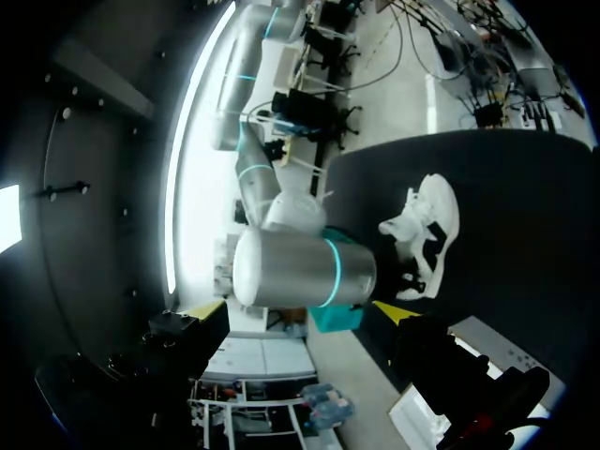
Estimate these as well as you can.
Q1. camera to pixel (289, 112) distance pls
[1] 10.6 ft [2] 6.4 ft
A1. 2

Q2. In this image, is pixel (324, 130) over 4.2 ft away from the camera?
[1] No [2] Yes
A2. 2

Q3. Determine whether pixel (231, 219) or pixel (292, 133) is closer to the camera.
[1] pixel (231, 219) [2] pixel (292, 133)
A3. 2

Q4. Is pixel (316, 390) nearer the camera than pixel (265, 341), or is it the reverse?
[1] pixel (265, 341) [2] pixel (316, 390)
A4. 2

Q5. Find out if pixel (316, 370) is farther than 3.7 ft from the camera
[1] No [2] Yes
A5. 2

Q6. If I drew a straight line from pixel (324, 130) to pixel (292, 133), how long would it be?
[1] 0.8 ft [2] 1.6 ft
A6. 2

